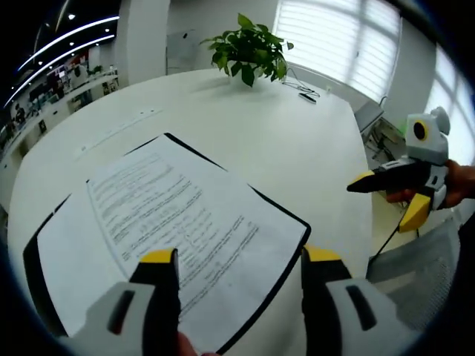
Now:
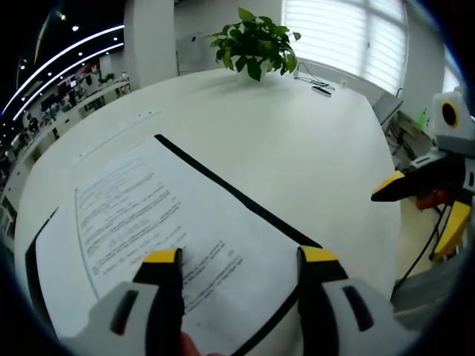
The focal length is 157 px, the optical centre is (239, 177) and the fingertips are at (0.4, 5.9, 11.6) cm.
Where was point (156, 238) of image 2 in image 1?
[185, 220]
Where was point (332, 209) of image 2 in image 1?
[317, 197]
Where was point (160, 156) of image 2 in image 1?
[176, 152]
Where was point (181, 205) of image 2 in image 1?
[203, 192]
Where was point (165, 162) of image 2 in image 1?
[182, 158]
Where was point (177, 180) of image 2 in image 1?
[196, 173]
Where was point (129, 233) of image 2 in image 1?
[160, 218]
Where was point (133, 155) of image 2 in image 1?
[147, 151]
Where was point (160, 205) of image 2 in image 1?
[185, 193]
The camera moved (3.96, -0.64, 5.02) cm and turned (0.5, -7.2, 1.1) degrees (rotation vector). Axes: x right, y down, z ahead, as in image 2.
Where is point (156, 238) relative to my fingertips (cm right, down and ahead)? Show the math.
In image 1: (185, 220)
Lens distortion: too large to triangulate
Depth ≈ 12.3 cm
Right of the camera ≈ -7.7 cm
Down from the camera ≈ 5.6 cm
From the fingertips = (right, down, depth) − fingertips = (-7.7, 5.6, 12.3) − (0.4, 5.9, 11.6) = (-8.1, -0.3, 0.7) cm
Would closing now pinch that exact spot? no
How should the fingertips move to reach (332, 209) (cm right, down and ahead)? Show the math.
In image 1: (317, 197)
Lens distortion: too large to triangulate
Depth ≈ 15.9 cm
Right of the camera ≈ 11.1 cm
Down from the camera ≈ 3.7 cm
From the fingertips = (right, down, depth) − fingertips = (11.1, 3.7, 15.9) − (0.4, 5.9, 11.6) = (10.7, -2.2, 4.3) cm
Would closing now pinch that exact spot? no
